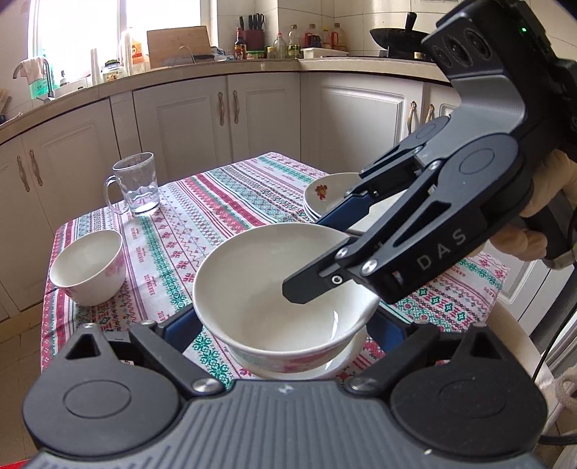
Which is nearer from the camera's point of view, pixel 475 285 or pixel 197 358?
pixel 197 358

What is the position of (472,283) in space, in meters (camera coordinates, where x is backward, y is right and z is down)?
(-0.269, 0.230, 0.049)

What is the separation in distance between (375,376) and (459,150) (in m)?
0.10

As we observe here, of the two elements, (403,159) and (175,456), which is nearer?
(175,456)

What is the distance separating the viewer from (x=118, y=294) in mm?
280

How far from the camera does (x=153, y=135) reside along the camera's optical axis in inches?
34.34

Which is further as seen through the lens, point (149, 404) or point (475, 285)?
point (475, 285)

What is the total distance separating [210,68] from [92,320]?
0.95 meters

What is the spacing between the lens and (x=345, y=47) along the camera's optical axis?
1288mm

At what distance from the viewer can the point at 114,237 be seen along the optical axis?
11.67 inches

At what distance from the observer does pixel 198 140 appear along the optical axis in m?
0.99

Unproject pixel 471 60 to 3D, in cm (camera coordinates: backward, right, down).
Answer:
(-8.4, 9.1, -8.9)

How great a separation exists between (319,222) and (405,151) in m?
0.08

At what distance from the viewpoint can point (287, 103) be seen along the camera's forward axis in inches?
45.00

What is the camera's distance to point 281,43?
1.15m

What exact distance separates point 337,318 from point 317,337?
0.02m

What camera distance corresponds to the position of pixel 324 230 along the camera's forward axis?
0.607 feet
